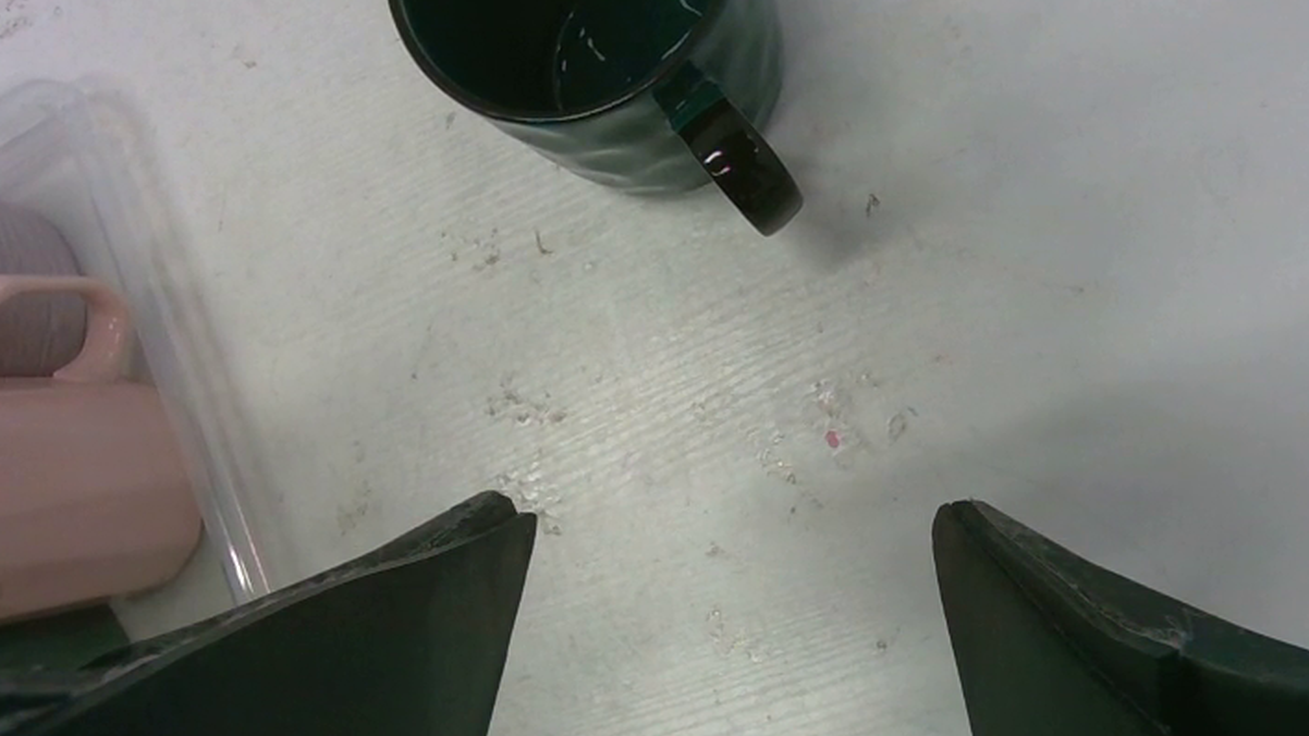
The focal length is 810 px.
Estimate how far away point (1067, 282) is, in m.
0.24
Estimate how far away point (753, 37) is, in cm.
20.4
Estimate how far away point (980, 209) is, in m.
0.25
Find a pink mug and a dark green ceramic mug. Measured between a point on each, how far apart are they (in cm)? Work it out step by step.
Pink mug: at (82, 513), depth ~ 25.5 cm
Dark green ceramic mug: at (614, 61), depth ~ 26.3 cm
Gap across the image ~ 22.5 cm
Depth gap = 26.3 - 25.5 = 0.8 cm
Distance = sqrt(gap across the image**2 + depth gap**2) = sqrt(22.5**2 + 0.8**2) = 22.5 cm
